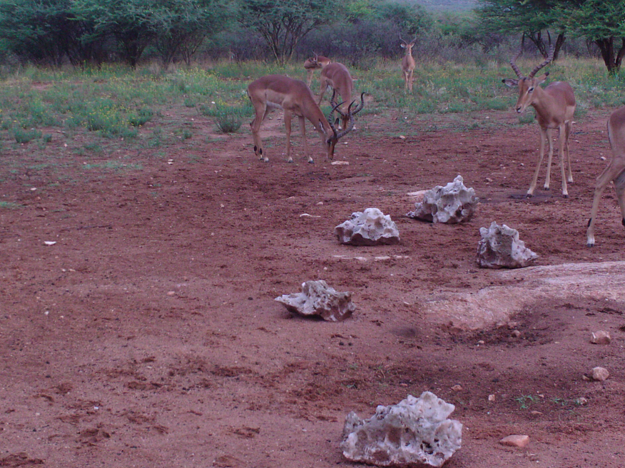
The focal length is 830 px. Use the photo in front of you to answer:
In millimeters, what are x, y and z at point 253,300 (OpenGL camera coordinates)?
(-449, -507, -6257)

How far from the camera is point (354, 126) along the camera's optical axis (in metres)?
16.4

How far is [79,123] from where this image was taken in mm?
15434

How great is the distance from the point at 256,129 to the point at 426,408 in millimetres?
10024

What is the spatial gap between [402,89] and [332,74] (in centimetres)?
514

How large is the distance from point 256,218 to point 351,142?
596 cm

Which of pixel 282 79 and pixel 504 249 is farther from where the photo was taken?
pixel 282 79

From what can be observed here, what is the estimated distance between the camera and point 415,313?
19.5 feet

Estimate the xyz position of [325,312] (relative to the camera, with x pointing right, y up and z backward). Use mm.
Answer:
(91, -543, -5725)

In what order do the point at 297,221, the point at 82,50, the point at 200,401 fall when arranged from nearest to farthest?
the point at 200,401 < the point at 297,221 < the point at 82,50

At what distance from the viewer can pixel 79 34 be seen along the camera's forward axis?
1307 inches

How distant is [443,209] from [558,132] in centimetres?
635

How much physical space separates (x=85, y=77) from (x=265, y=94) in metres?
13.3

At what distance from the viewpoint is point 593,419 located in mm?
4265

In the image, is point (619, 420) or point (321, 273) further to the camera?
point (321, 273)

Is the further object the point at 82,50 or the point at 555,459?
the point at 82,50

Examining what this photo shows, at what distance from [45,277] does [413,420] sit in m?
4.09

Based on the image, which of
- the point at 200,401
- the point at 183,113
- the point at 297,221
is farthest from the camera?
the point at 183,113

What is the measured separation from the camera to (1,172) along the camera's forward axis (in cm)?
1144

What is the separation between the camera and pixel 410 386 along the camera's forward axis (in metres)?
4.87

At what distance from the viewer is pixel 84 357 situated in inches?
200

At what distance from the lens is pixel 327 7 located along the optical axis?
35.1m

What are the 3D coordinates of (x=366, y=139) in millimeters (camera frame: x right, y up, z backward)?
(1002, 1736, -15159)
